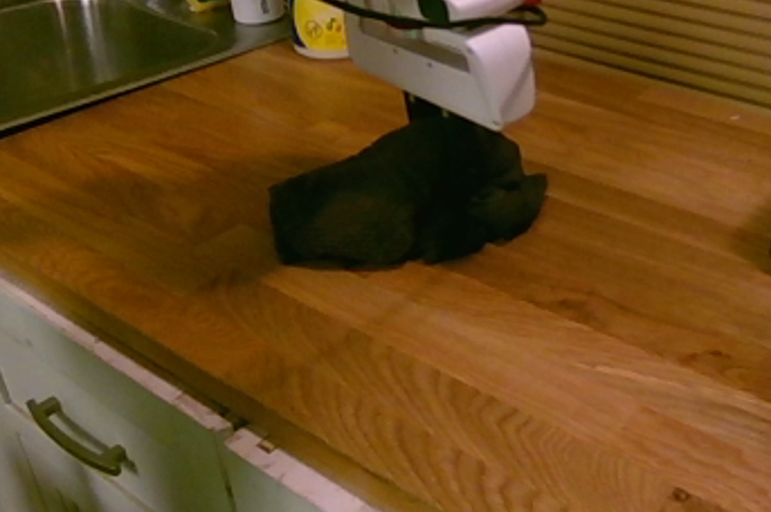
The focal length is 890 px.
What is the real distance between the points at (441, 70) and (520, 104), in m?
0.069
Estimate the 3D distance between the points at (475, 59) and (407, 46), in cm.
9.3
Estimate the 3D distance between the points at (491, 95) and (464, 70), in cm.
3.3
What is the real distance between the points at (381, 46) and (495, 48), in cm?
14.0
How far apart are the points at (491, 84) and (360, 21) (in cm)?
16.9
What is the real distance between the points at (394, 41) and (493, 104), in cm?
12.0
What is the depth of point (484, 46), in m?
0.608
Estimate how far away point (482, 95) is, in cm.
63.5
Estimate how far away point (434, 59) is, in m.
0.663
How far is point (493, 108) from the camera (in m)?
0.630
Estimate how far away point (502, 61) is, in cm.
61.8
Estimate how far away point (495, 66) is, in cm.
61.5
